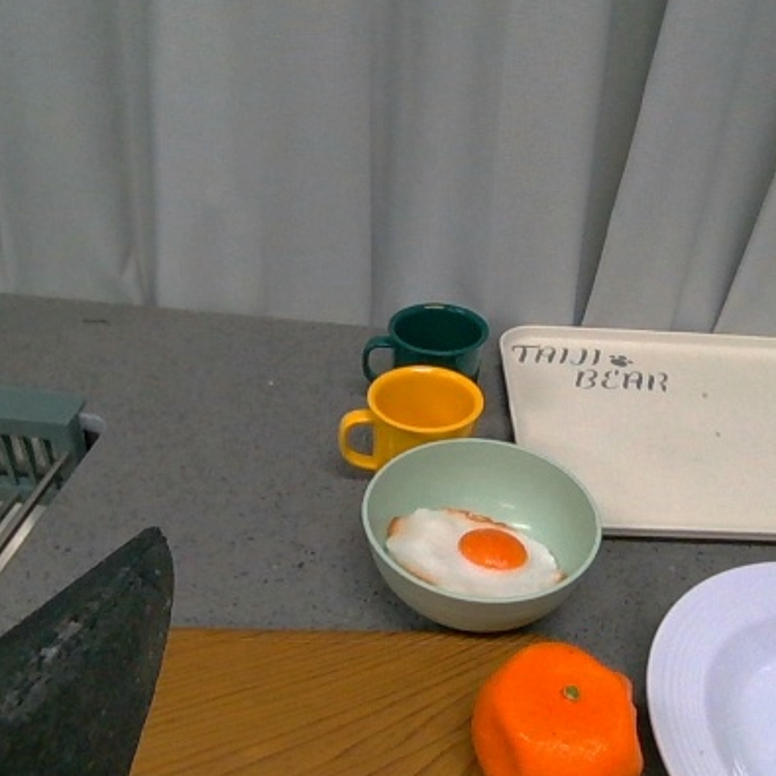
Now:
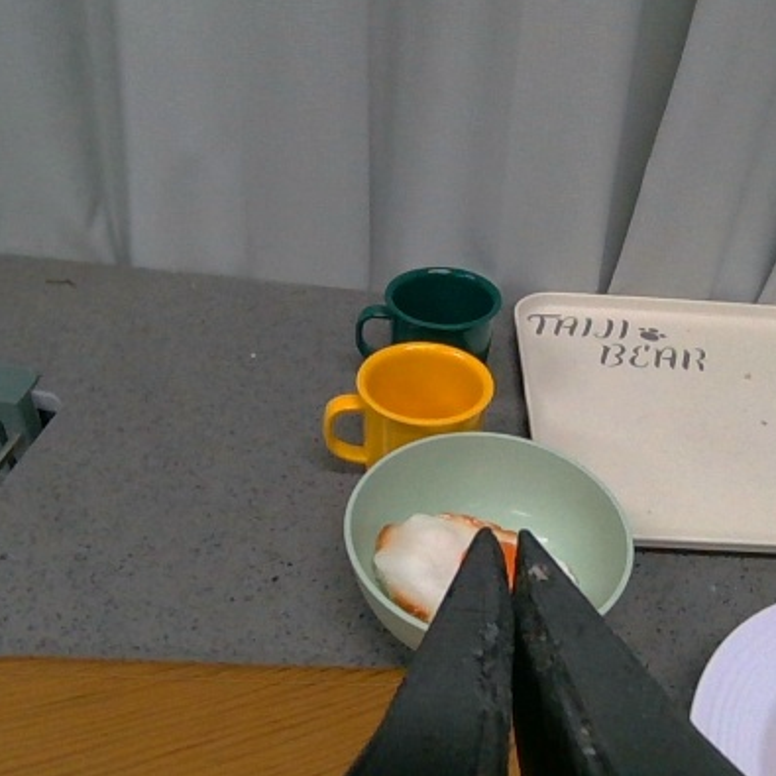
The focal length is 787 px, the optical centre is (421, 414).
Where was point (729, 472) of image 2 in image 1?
[687, 475]
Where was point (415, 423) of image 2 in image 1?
[418, 431]
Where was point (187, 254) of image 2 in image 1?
[208, 295]
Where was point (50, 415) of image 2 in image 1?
[95, 435]
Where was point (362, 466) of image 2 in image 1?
[372, 471]
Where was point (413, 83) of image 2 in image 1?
[409, 147]
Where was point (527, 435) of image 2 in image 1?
[513, 443]
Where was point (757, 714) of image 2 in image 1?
[703, 658]
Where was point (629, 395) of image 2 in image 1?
[601, 413]
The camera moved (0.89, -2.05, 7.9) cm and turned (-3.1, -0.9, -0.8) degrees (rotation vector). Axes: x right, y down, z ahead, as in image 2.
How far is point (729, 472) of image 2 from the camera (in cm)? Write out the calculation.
Same point in image 1: (687, 475)
Lens distortion: small
Without the rotation = (687, 475) rotated by (3.1, 0.9, 0.8) degrees = (699, 436)
Disparity in y = 436 - 472 = -36 px
Pixels from centre = 436 - 414 = 22 px
Depth = (focal length * move down - pixels from centre * move ahead) / disparity = (787 * (-2.05) - 22 * 7.9) / (-36) = (-1613.35 - 173.8) / (-36) = -1787.15 / (-36) = 49.6 cm
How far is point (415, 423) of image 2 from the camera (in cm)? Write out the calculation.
Same point in image 1: (418, 431)
Lens distortion: small
Without the rotation = (418, 431) rotated by (3.1, 0.9, 0.8) degrees = (430, 388)
Disparity in y = 388 - 423 = -35 px
Pixels from centre = 388 - 414 = -26 px
Depth = (focal length * move down - pixels from centre * move ahead) / disparity = (787 * (-2.05) - (-26) * 7.9) / (-35) = (-1613.35 - (-205.4)) / (-35) = -1407.95 / (-35) = 40.2 cm
